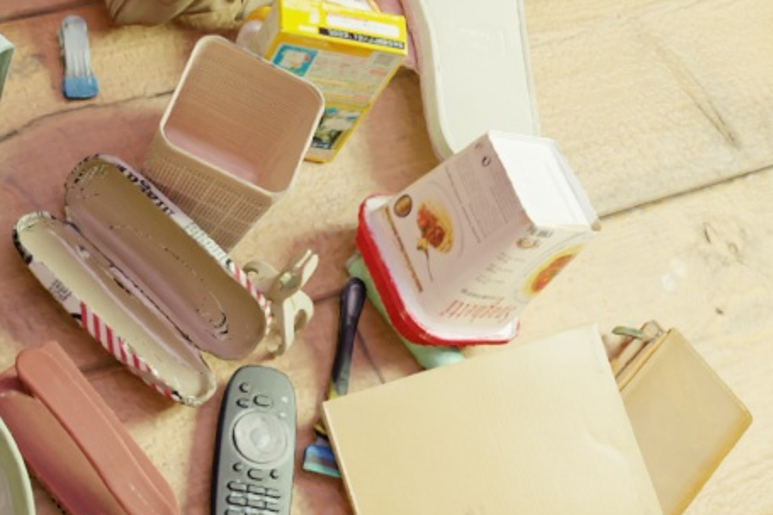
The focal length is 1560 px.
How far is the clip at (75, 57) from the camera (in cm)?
105.2
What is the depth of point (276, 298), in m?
0.98
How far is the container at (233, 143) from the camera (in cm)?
100.2
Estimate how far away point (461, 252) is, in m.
0.96
